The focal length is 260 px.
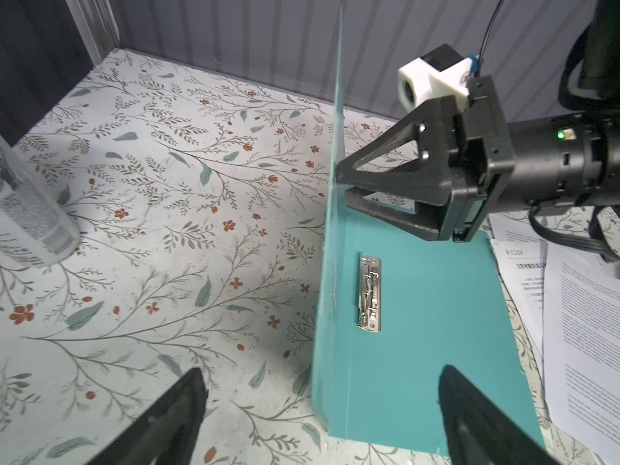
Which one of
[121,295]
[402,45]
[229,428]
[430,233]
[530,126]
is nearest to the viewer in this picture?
[530,126]

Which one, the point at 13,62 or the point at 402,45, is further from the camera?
the point at 402,45

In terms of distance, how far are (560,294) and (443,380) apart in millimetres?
483

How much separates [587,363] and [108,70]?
865 mm

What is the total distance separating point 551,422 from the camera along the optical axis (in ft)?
0.983

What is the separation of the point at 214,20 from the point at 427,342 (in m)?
0.627

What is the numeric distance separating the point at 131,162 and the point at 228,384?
311 mm

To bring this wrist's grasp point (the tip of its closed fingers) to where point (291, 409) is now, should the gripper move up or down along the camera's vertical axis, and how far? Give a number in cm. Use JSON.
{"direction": "down", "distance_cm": 11.2}

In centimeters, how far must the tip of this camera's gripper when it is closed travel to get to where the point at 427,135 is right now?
14.9

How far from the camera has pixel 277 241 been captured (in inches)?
14.05

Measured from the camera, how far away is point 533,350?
345 mm

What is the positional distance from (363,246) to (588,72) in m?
0.271

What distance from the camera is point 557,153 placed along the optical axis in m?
0.146

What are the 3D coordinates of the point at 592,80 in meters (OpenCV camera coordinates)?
(0.161, -0.081, 0.142)

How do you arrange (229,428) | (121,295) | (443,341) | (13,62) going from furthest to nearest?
(13,62)
(443,341)
(121,295)
(229,428)

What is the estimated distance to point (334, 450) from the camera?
0.819 ft

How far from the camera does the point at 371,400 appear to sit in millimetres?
276

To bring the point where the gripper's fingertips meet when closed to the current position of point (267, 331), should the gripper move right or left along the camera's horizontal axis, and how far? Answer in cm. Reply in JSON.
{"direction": "left", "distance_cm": 5.0}

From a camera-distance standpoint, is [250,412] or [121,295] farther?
[121,295]

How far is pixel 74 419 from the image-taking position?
0.229m

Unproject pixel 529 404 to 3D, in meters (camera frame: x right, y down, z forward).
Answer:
(0.267, 0.195, 0.305)

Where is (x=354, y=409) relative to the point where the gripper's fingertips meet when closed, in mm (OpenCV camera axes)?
(43, 120, 175)

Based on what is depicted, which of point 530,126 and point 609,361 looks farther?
point 609,361

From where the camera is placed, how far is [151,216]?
34.1 centimetres

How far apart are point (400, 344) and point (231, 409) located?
196mm

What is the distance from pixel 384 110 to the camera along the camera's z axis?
60.8 cm

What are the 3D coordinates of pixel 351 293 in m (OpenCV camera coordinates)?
(0.055, 0.073, 0.337)
